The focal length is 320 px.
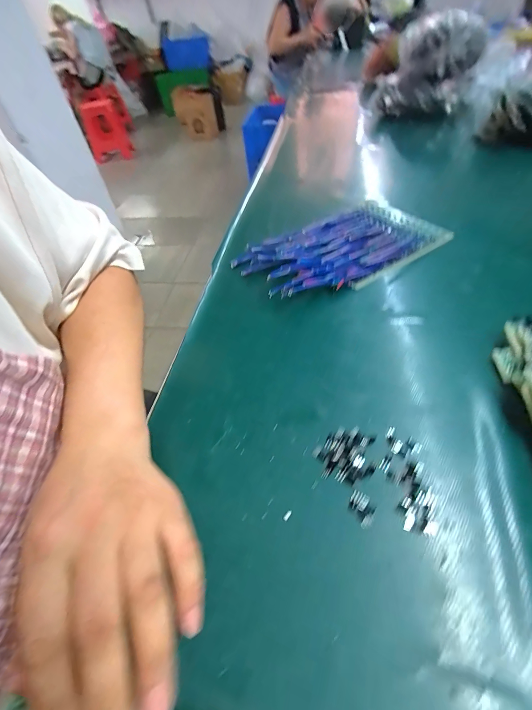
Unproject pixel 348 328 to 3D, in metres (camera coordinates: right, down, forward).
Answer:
(0.095, -0.030, 0.368)

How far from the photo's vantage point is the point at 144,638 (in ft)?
0.462

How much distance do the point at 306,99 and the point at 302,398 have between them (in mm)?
1796

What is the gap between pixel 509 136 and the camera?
735 mm

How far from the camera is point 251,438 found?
0.911 ft

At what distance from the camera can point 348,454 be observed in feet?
0.853

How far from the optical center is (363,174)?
1780mm

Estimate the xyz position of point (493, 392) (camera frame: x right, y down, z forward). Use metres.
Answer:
(0.208, 0.035, 0.290)

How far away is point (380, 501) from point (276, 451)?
8.7 cm

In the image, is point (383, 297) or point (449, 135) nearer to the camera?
point (383, 297)

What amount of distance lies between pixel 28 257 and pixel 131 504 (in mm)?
173

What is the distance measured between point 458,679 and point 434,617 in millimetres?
27

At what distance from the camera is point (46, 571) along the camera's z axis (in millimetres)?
150

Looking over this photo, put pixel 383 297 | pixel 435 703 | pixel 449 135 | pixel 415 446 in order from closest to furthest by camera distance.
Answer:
pixel 435 703 → pixel 415 446 → pixel 383 297 → pixel 449 135

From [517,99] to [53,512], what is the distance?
1026mm

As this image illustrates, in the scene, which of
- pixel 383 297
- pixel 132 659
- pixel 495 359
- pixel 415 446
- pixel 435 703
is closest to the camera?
pixel 132 659

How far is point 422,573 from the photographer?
20.4 cm

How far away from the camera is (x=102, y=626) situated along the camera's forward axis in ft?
0.450

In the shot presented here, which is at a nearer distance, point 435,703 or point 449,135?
point 435,703

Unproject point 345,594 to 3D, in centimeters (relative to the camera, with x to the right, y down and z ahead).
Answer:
(5.0, 15.2, 20.0)

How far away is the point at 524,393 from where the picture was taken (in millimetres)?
258

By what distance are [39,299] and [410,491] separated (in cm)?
30.1

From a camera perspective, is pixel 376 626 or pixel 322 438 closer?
pixel 376 626
